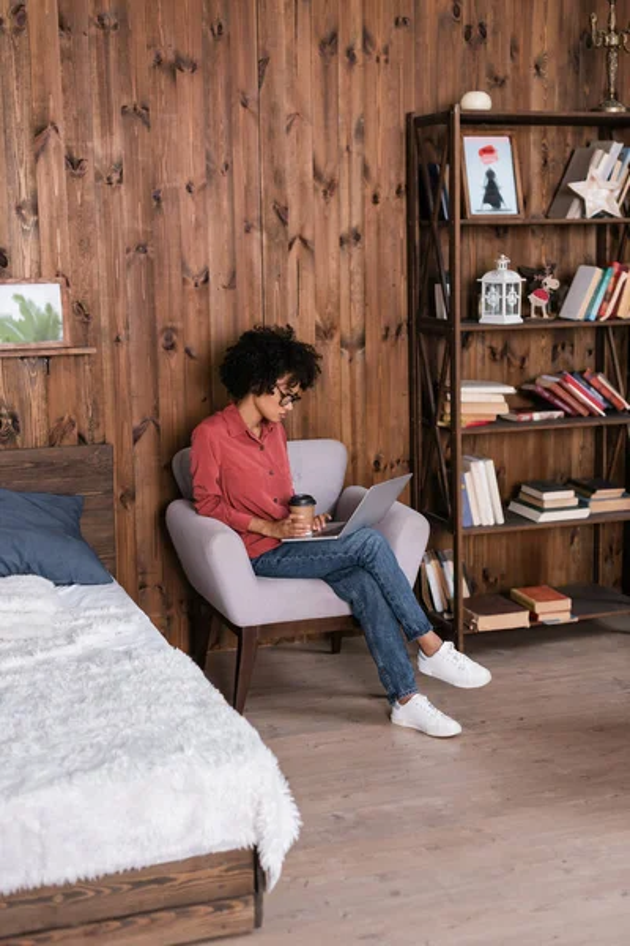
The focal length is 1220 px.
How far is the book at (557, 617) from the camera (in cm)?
453.5
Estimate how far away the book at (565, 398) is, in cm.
457.4
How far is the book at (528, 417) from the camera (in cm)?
447.7
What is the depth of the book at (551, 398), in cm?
460.5
